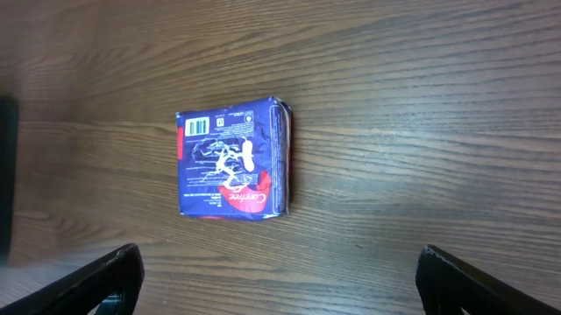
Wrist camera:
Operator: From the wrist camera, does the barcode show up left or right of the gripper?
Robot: Left
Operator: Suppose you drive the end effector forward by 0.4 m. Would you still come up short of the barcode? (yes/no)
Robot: No
